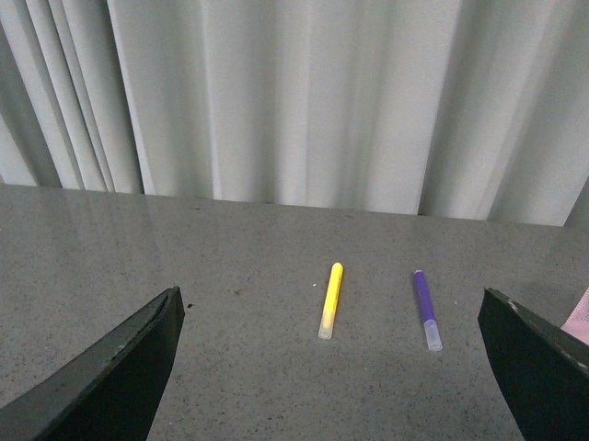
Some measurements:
The purple pen located at (x=425, y=297) closer than 30 cm to the fingertips?
No.

left or right to line up w/ the yellow pen located at (x=330, y=300)?
right

how far ahead along the gripper direction is the yellow pen located at (x=330, y=300)
Give it in cm. Digits only.
28

